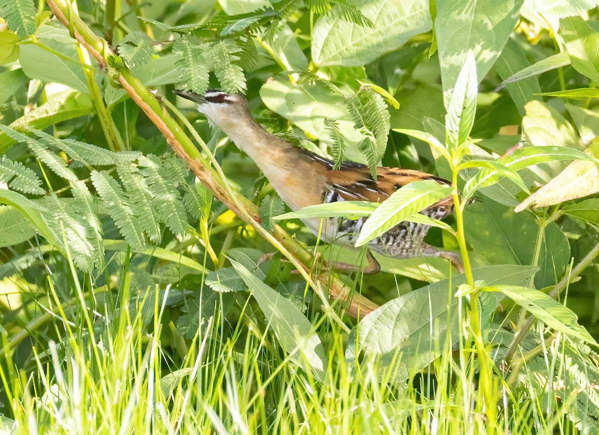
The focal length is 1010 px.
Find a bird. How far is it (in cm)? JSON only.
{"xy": [324, 183], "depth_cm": 60.2}
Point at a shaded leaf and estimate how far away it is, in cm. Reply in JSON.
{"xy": [287, 324], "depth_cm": 49.7}
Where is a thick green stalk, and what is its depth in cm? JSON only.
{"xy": [475, 310], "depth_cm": 43.7}
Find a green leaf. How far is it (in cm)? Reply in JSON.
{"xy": [421, 321], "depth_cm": 49.6}
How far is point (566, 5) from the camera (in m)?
0.47
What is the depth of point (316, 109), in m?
0.58
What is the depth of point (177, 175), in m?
0.55
